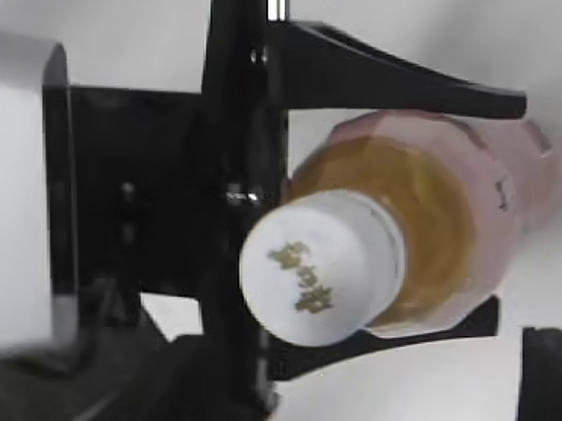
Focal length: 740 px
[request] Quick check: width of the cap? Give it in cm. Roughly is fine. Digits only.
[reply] 3
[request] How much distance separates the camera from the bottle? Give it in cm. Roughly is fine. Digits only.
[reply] 17
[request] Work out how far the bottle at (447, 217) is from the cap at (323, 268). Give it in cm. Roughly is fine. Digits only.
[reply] 4
